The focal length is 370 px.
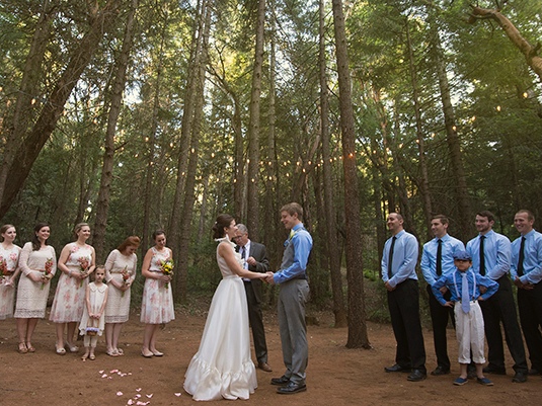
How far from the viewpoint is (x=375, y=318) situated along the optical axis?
1273cm

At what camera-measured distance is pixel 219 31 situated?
14715 millimetres

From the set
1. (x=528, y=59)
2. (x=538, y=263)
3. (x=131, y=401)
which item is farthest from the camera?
(x=528, y=59)

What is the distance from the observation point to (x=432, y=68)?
37.5 feet

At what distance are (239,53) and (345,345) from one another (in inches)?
603

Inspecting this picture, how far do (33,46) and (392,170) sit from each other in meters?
12.3

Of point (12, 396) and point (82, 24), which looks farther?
point (82, 24)

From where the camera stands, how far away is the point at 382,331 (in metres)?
10.8

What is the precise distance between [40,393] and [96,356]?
1.78 meters

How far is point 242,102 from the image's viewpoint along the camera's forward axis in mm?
18078

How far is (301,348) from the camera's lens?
4.21 meters

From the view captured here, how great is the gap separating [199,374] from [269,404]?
0.83 m

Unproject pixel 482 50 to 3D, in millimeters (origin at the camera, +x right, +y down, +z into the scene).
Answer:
(5898, -4266, 10356)

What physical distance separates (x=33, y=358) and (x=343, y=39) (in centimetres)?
797

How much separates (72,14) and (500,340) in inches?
412

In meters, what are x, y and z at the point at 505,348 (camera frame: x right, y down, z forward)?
(4.62, 2.88, 7.34)

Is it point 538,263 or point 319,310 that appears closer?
point 538,263

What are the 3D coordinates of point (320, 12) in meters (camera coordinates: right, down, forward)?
(1.53, -5.89, 11.35)

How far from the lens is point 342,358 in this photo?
622 cm

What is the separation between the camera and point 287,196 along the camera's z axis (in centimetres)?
1914

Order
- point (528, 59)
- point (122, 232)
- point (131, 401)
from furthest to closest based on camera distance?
point (122, 232)
point (528, 59)
point (131, 401)

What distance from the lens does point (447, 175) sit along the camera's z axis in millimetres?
12419

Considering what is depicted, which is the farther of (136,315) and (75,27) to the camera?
(136,315)
